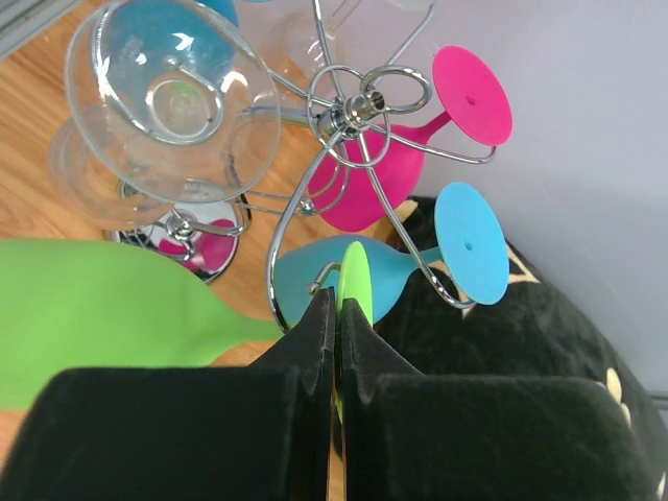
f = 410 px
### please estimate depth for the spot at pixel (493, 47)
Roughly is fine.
420 mm

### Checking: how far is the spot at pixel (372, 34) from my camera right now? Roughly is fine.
461 mm

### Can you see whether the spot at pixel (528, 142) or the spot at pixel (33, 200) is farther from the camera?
the spot at pixel (528, 142)

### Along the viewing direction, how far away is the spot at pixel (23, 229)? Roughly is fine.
381 mm

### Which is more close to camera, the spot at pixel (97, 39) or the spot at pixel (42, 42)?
the spot at pixel (97, 39)

